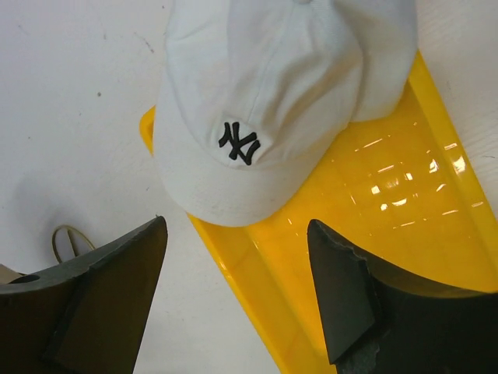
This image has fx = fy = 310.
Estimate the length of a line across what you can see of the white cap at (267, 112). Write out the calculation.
Real size ≈ 20.3 cm
Opposite edges: (156, 112), (389, 112)
Size in the image = 389 - 156 = 233 px
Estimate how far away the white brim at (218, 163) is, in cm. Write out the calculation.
Real size ≈ 15.0 cm
Opposite edges: (153, 133), (289, 197)
Size in the image = sqrt((289 - 153)^2 + (197 - 133)^2) = 150 px
Depth = focal length * real size / size in the image = 310 * 15.0 / 150 = 31.0 cm
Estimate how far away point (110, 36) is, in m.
0.365
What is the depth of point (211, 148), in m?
0.253
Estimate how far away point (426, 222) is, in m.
0.278
